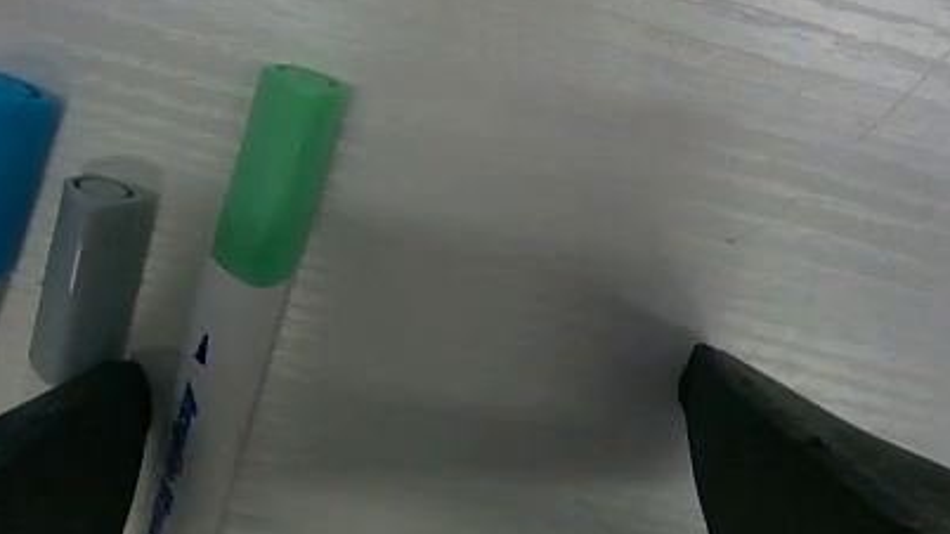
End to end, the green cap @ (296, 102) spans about 3 cm.
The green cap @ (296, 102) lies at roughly 13 cm from the camera.
